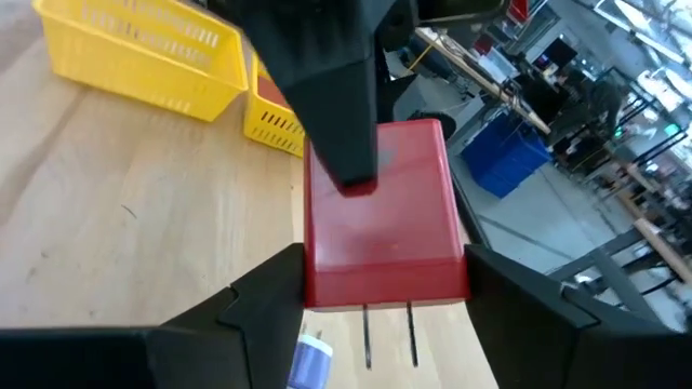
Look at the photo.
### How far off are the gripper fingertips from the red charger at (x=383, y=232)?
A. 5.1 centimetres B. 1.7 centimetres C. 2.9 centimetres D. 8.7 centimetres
B. 1.7 centimetres

